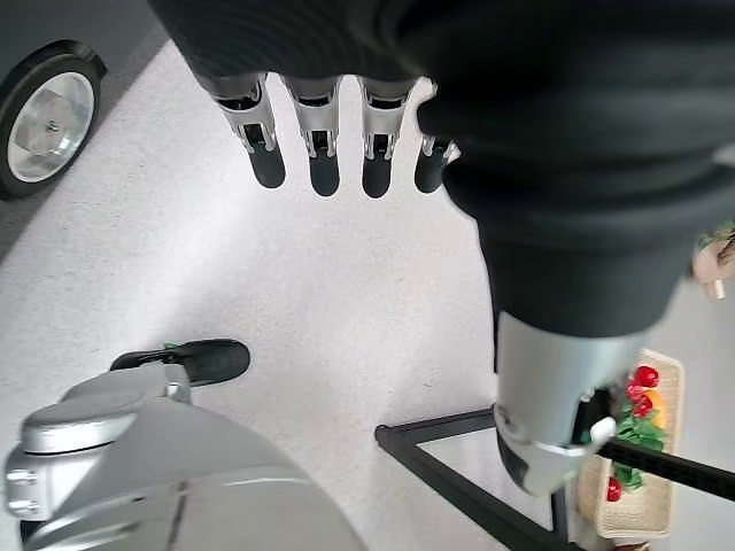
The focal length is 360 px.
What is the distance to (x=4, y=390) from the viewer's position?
0.45 m

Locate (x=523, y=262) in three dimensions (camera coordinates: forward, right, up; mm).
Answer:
(65, 26, 6)

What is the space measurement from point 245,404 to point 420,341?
328 mm

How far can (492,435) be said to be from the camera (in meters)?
0.75

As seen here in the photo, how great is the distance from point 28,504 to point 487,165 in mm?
283

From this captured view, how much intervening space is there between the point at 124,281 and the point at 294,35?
0.56m

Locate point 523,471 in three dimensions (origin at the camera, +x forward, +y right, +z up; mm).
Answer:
(94, 38, -45)

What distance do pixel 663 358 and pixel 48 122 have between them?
1.26 metres

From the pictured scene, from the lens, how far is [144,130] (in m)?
0.53

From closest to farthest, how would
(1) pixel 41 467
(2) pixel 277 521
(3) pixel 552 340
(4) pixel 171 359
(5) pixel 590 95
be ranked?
1. (5) pixel 590 95
2. (3) pixel 552 340
3. (2) pixel 277 521
4. (1) pixel 41 467
5. (4) pixel 171 359

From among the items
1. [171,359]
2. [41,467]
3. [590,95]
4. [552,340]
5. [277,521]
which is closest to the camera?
[590,95]

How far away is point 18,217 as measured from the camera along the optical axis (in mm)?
464

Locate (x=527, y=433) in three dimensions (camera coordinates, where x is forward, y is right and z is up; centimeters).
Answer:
(8.6, 3.6, -3.2)

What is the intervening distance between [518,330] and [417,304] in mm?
619

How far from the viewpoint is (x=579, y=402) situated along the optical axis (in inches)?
2.97

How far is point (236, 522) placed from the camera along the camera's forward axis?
129mm

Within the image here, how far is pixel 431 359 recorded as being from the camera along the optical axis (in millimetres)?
695

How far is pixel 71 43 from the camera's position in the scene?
1.304ft

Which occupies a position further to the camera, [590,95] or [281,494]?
[281,494]

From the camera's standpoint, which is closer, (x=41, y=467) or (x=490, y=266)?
(x=490, y=266)

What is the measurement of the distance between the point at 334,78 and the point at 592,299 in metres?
0.11

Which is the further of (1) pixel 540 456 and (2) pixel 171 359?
(2) pixel 171 359

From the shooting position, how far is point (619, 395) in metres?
0.07
